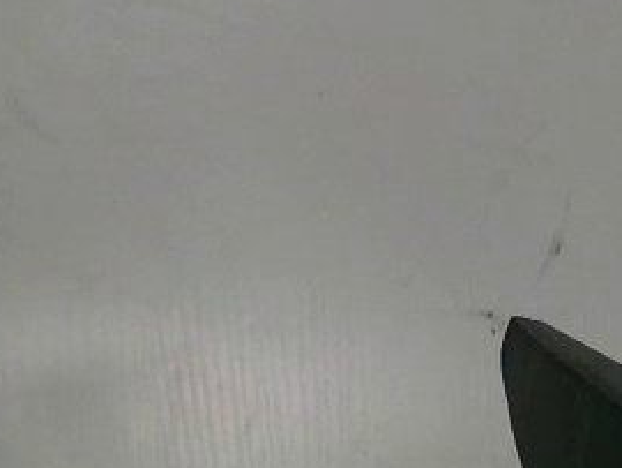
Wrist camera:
[request] distance from camera to the point at (505, 49)?
A. 7 inches
B. 15 inches
[reply] B.
[request] camera to the point at (314, 388) distance pls
A. 3 inches
B. 8 inches
C. 5 inches
D. 13 inches
[reply] D.
[request] How far is the point at (79, 404) from me, looking through this camera?
A. 8 inches
B. 12 inches
C. 18 inches
D. 28 inches
[reply] B.
[request] the depth at the point at (155, 74)?
A. 13 inches
B. 26 inches
C. 52 inches
[reply] A.
[request] Estimate the distance between the camera and the point at (454, 446).
A. 146 inches
B. 67 inches
C. 30 inches
D. 14 inches
[reply] D.
